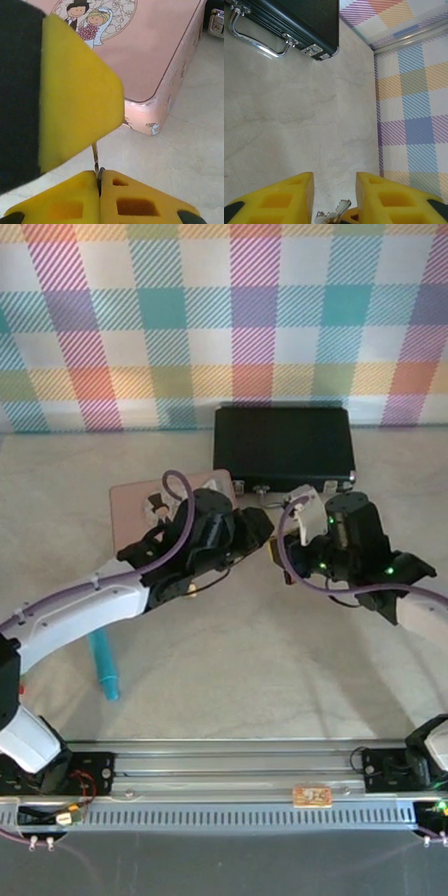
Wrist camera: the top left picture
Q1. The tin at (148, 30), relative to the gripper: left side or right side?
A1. Compared with the jaws, the tin at (148, 30) is off to the right.

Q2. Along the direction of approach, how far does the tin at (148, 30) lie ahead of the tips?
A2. The forward distance from the fingertips along the tool axis to the tin at (148, 30) is 8.1 in.

